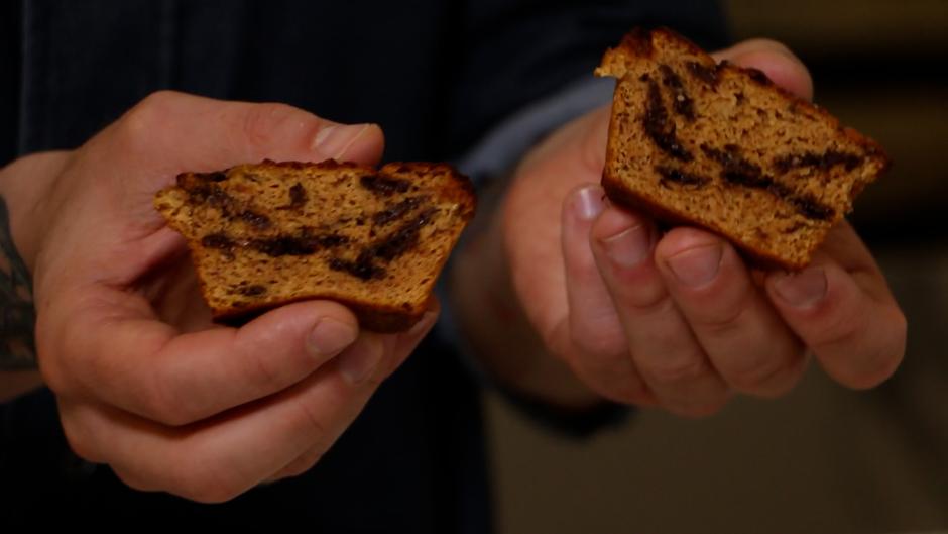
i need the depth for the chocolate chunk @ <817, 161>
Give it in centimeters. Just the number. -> 43.3
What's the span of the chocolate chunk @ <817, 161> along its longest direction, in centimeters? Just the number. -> 2.4
